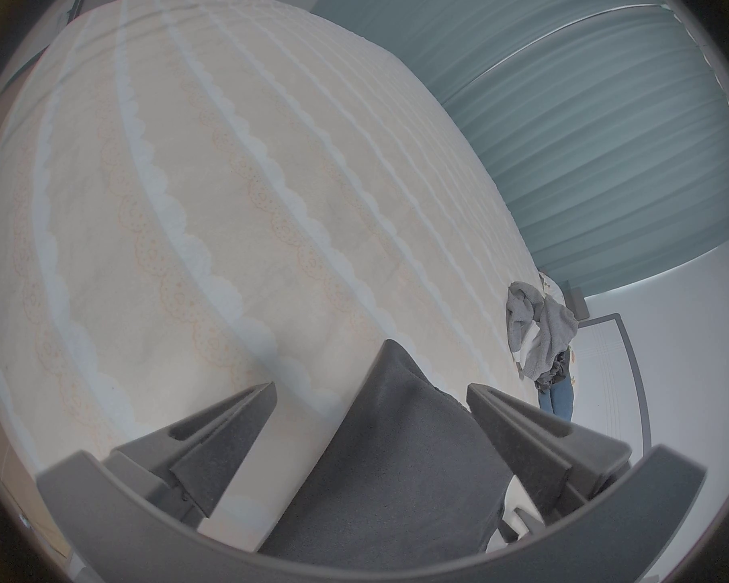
What distance separates the spot at pixel (393,276) from the camera?
A) 10 centimeters
B) 18 centimeters
Answer: B
What distance separates the spot at pixel (179,277) from the camera?
A) 19 centimeters
B) 9 centimeters
Answer: B
What distance separates the spot at pixel (480,298) from the camera?
A) 16 centimeters
B) 29 centimeters
C) 8 centimeters
Answer: B
What distance separates the spot at pixel (459,143) from the camera?
A) 91 centimeters
B) 44 centimeters
C) 63 centimeters
Answer: C
What distance separates the spot at pixel (491,353) from the camera?
A) 27 centimeters
B) 15 centimeters
Answer: A
What distance separates the spot at pixel (518,278) from the camera?
A) 27 centimeters
B) 197 centimeters
C) 53 centimeters
D) 102 centimeters
Answer: C
